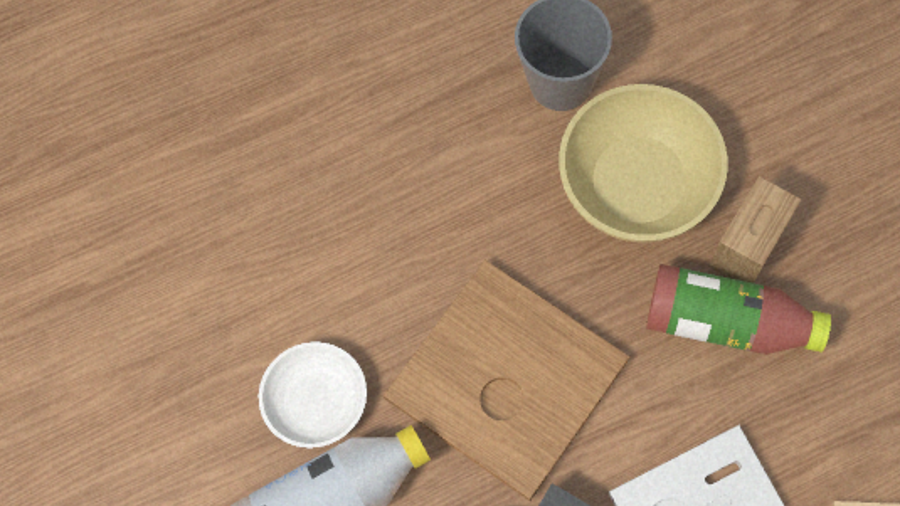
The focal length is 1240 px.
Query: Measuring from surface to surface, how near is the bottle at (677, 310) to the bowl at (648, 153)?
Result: 1.7 cm
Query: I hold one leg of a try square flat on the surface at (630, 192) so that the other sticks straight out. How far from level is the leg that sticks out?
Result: 90 degrees
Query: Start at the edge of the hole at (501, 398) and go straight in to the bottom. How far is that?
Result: 0.8 cm
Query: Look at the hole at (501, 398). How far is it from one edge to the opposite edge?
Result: 3.4 cm
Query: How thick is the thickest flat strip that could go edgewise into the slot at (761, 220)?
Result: 1.0 cm
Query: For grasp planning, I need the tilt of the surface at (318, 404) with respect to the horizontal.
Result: 0 degrees
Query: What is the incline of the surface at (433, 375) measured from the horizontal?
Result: 0 degrees
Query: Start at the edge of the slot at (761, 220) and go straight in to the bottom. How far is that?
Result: 0.5 cm
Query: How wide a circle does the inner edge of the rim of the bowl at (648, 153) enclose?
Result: 12.3 cm
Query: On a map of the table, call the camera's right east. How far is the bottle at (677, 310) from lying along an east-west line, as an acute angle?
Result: 14 degrees
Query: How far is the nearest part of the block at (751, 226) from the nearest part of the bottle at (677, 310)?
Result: 0.5 cm
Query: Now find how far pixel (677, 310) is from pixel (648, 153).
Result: 15.2 cm
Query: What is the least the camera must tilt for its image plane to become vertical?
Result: 71 degrees
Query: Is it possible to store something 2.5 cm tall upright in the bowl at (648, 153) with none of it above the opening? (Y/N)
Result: Y
